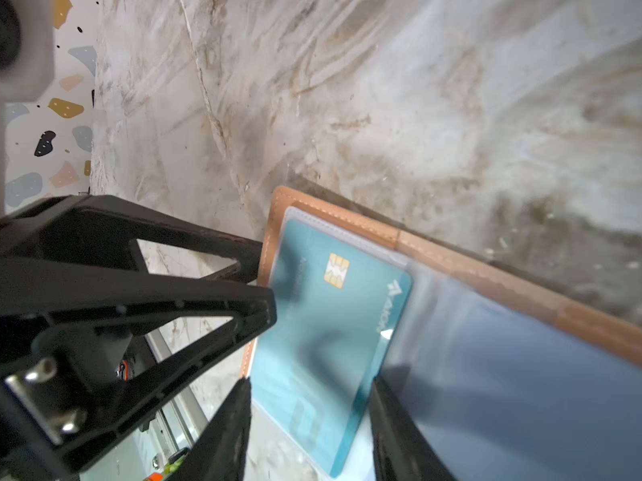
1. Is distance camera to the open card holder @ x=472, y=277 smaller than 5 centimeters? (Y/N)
N
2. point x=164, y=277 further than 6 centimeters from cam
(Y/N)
Y
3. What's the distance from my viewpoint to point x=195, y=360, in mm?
Its depth is about 95 millimeters.
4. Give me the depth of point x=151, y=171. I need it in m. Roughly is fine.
I'd say 0.24 meters.
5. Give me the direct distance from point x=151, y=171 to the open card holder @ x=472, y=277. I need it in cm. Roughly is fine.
Estimated: 26 centimeters.
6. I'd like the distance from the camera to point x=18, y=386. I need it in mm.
Depth: 67 millimeters.
